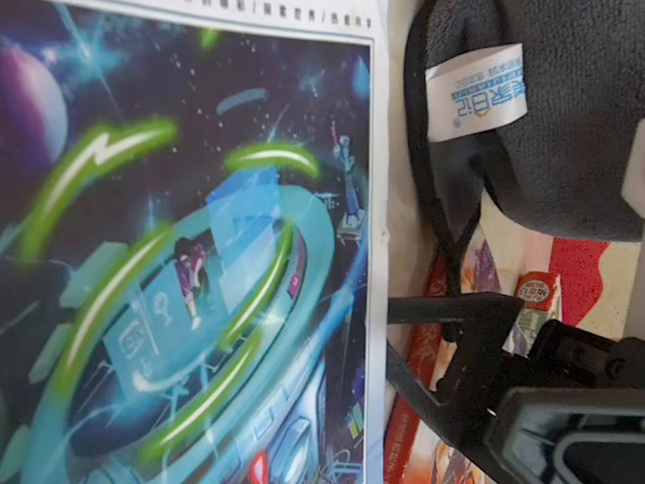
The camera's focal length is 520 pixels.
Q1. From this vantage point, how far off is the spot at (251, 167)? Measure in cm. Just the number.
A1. 12.7

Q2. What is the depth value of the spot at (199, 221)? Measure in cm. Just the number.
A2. 11.3

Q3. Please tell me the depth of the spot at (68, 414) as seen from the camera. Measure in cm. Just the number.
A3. 9.1

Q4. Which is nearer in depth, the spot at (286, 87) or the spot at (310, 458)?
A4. spot at (286, 87)

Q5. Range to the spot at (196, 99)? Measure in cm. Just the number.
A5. 10.9

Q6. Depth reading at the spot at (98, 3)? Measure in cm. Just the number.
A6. 8.8

